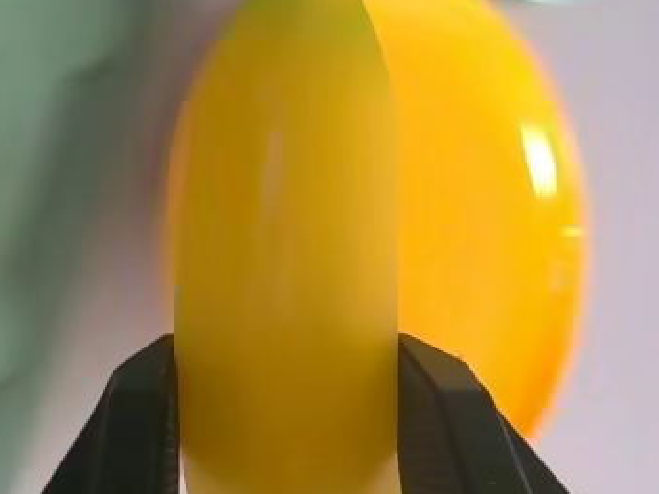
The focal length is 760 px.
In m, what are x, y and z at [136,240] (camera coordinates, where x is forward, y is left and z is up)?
(0.230, 0.060, 0.002)

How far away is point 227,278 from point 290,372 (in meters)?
0.02

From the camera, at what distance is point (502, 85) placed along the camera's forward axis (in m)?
0.31

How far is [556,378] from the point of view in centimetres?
31.5

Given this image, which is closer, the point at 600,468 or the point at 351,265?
the point at 351,265

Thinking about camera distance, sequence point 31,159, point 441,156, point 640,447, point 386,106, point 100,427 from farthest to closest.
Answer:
point 640,447
point 441,156
point 31,159
point 386,106
point 100,427

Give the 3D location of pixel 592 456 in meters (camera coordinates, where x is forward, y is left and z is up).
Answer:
(0.355, -0.119, -0.096)

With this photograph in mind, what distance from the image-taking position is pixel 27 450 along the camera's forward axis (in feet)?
0.67

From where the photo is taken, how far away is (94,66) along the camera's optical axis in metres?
0.22

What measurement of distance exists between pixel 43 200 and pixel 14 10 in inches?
2.12

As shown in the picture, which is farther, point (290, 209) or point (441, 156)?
point (441, 156)

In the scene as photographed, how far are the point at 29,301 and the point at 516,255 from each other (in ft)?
0.63

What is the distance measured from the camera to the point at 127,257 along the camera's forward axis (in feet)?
0.75

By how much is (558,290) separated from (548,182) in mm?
44

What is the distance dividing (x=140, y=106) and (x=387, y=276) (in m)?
0.14

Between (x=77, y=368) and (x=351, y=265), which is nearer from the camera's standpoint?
(x=351, y=265)

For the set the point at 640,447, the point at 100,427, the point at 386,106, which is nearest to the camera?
the point at 100,427

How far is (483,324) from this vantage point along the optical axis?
1.000 feet

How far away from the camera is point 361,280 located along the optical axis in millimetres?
113

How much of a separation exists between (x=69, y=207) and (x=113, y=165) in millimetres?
19

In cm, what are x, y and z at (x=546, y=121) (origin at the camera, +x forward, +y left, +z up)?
(31.9, -8.5, 4.9)

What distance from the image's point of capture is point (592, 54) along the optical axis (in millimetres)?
358

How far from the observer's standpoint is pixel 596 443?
0.36m
